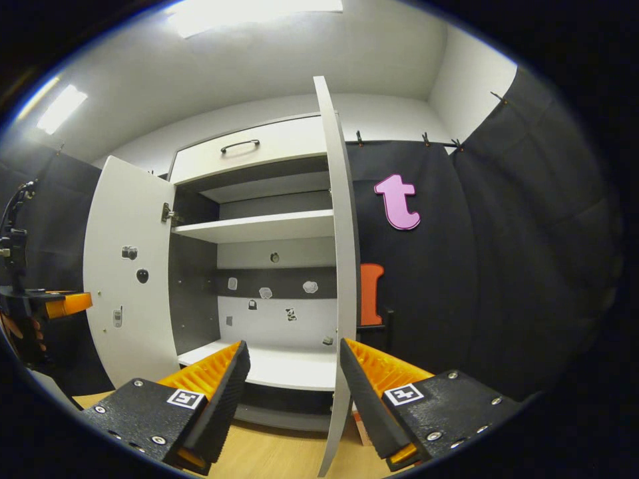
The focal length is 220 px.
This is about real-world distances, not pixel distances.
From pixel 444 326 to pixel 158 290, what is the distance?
1.061 meters

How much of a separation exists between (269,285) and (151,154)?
228.2cm

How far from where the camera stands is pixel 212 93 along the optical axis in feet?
5.134

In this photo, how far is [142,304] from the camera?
36.7 centimetres

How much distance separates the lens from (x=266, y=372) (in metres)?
0.458

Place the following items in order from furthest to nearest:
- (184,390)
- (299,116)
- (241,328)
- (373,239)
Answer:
(373,239) > (241,328) > (299,116) > (184,390)

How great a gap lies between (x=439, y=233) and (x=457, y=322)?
454mm

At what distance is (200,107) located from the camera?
173.4 cm

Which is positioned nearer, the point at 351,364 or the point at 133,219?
the point at 351,364

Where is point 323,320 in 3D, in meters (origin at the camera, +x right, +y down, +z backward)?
(0.019, 0.308, -0.665)

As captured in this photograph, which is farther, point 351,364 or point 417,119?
point 417,119

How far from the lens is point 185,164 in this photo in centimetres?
53.4

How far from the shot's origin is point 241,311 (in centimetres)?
71.0

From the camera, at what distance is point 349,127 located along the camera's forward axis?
4.540 ft

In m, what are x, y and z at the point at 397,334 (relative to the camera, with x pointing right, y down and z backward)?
(0.338, 0.444, -0.771)

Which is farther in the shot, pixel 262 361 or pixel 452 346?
pixel 452 346

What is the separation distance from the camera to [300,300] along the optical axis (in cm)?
69.1

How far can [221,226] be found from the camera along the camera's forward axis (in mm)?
494

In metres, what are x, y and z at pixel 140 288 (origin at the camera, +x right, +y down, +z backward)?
(-0.427, 0.135, -0.369)

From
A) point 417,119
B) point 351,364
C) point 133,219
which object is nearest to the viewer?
point 351,364

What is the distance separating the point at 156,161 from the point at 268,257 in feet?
6.541

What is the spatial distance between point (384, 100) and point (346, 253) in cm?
212.4

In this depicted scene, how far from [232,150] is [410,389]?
25.23 inches
